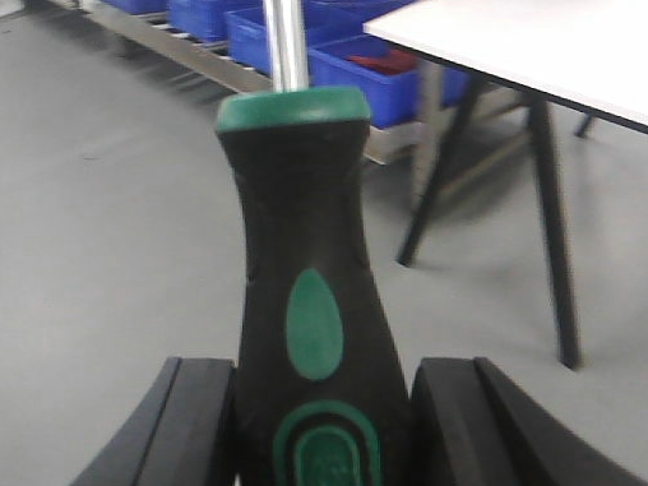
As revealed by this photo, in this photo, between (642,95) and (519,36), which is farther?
(519,36)

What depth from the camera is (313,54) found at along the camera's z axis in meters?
1.848

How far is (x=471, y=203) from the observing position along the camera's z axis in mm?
2048

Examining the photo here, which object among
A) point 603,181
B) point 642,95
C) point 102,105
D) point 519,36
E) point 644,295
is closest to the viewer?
point 642,95

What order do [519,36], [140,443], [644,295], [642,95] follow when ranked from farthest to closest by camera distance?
[644,295] → [519,36] → [642,95] → [140,443]

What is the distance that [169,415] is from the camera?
0.095 m

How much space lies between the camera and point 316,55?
1839mm

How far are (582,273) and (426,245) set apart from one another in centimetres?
43.8

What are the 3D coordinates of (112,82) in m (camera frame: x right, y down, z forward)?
(-0.965, -0.738, 2.905)

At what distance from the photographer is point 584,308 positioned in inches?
65.55

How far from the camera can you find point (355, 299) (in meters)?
0.102

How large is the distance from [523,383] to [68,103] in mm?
2228

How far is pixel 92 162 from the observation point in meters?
2.372

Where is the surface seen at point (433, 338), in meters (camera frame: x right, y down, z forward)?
(0.279, 0.245, 1.615)

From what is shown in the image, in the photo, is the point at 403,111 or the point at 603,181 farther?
the point at 603,181

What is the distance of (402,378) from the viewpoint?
4.21 inches

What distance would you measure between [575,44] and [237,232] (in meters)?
1.123

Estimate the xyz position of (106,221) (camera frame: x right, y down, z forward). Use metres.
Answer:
(-0.714, -0.072, 2.087)

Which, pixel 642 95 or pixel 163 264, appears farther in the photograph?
pixel 163 264

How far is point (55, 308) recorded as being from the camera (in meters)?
1.780

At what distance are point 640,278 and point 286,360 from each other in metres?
1.860

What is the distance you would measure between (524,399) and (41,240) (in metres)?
2.139

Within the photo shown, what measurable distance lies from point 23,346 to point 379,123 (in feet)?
3.675
